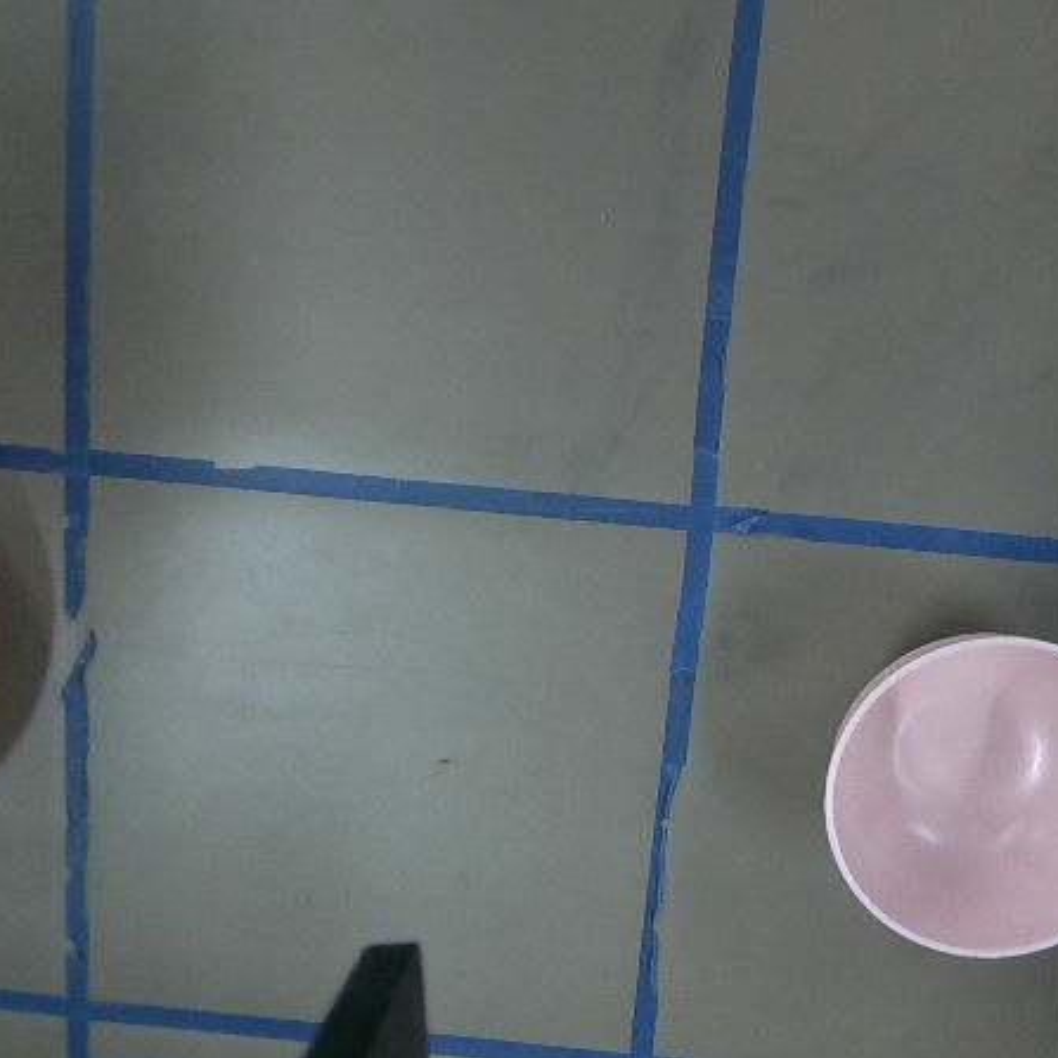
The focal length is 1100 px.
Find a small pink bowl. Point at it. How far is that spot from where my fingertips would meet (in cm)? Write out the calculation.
Where the fingertips would meet: at (742, 967), depth ≈ 16.0 cm
Small pink bowl: at (995, 798), depth ≈ 44.3 cm
Forward = object depth - fingertip depth = 44.3 - 16.0 = 28.3 cm
Right of the fingertips ≈ 12.3 cm
Down from the fingertips ≈ 3.4 cm
Straight-line distance = √(forward² + right² + down²) = √(28.3² + 12.3² + 3.4²) = 31.0 cm
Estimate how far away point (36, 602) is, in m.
0.439
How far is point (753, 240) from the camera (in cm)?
40.4
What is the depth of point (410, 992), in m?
0.139
